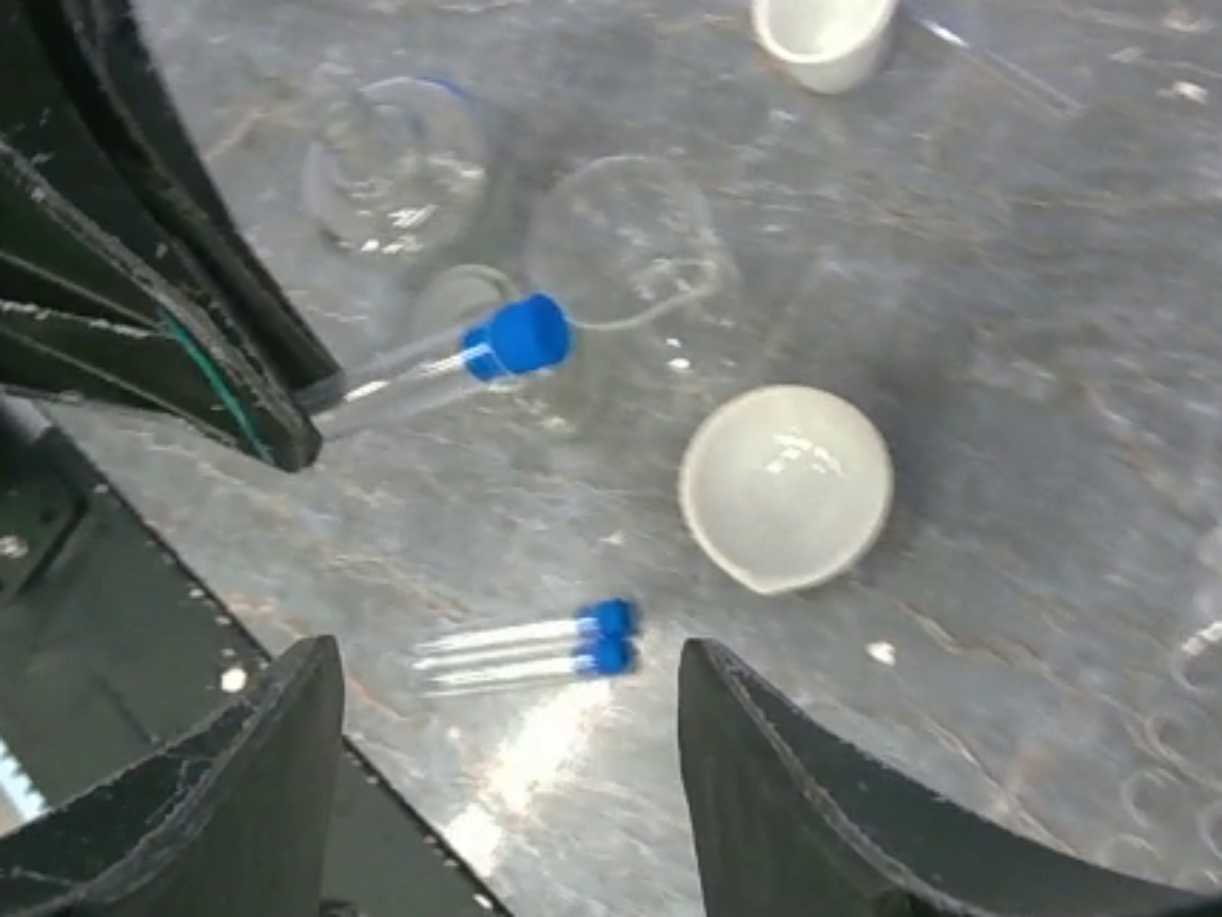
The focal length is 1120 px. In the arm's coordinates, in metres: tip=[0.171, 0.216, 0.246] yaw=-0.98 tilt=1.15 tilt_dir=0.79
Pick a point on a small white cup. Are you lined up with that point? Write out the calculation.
Small white cup: at (824, 7)
Where the gripper would land, going straight down: (811, 729)
Error right in the image ≈ 0.027 m
Error up in the image ≈ 0.240 m
Image right, in the arm's axes = (cos(yaw), sin(yaw)) = (cos(-0.98), sin(-0.98)) = (0.557, -0.830)
Image up, in the arm's axes = (-sin(yaw), cos(yaw)) = (0.830, 0.557)
Move = error right × image right + error up × image up = 0.027 × (0.557, -0.830) + 0.240 × (0.830, 0.557) = (0.214, 0.111) m
Goal = tip + move = (0.171, 0.216) + (0.214, 0.111) = (0.385, 0.327) m
Distance to move = √(0.214² + 0.111²) = 0.241 m
Lined up (within 0.02 m)? 0.241 ≥ 0.02, so no
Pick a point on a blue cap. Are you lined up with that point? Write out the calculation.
Blue cap: at (525, 337)
Where the gripper would land, going straight down: (811, 729)
Error right in the image ≈ -0.009 m
Error up in the image ≈ 0.059 m
Image right, in the arm's axes = (cos(yaw), sin(yaw)) = (cos(-0.98), sin(-0.98)) = (0.557, -0.830)
Image up, in the arm's axes = (-sin(yaw), cos(yaw)) = (0.830, 0.557)
Move = error right × image right + error up × image up = -0.009 × (0.557, -0.830) + 0.059 × (0.830, 0.557) = (0.044, 0.040) m
Goal = tip + move = (0.171, 0.216) + (0.044, 0.040) = (0.215, 0.256) m
Distance to move = √(0.044² + 0.040²) = 0.059 m
Lined up (within 0.02 m)? 0.059 ≥ 0.02, so no
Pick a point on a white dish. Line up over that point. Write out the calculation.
White dish: at (787, 471)
Where the gripper would land, going straight down: (811, 729)
Error right in the image ≈ 0.001 m
Error up in the image ≈ 0.082 m
Image right, in the arm's axes = (cos(yaw), sin(yaw)) = (cos(-0.98), sin(-0.98)) = (0.557, -0.830)
Image up, in the arm's axes = (-sin(yaw), cos(yaw)) = (0.830, 0.557)
Move = error right × image right + error up × image up = 0.001 × (0.557, -0.830) + 0.082 × (0.830, 0.557) = (0.069, 0.045) m
Goal = tip + move = (0.171, 0.216) + (0.069, 0.045) = (0.240, 0.261) m
Distance to move = √(0.069² + 0.045²) = 0.082 m
Lined up before moving (within 0.02 m)? 0.082 ≥ 0.02, so no
